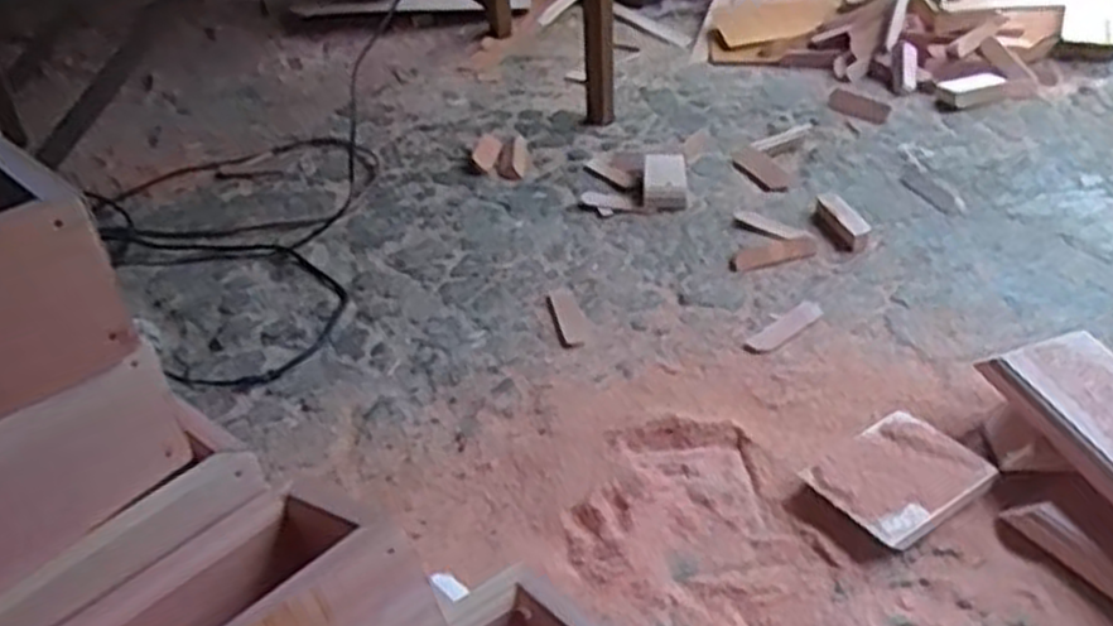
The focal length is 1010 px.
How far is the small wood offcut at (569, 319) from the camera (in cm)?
119.8
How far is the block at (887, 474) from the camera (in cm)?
93.0
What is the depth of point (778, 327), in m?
1.157
